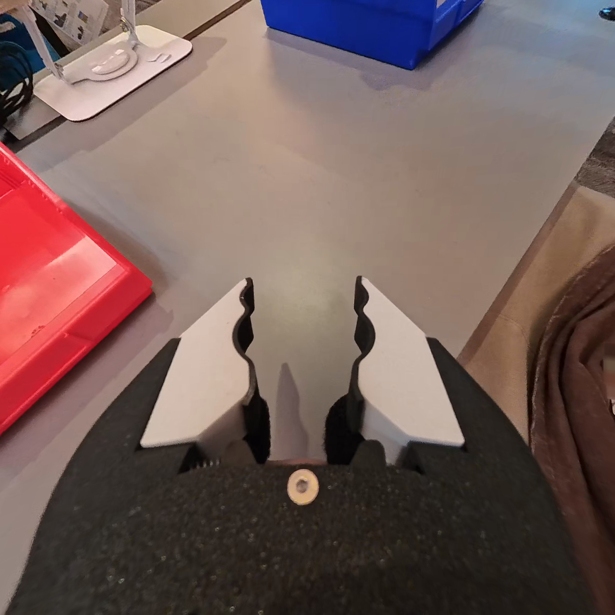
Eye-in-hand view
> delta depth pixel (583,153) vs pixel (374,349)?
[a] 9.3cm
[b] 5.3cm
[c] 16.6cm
c
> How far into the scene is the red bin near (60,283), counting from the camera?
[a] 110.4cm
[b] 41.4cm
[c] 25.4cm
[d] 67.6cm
c
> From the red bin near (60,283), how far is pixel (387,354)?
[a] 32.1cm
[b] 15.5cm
a
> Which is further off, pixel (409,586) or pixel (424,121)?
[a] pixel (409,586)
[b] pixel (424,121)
b
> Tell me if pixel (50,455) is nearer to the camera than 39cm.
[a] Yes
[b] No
a
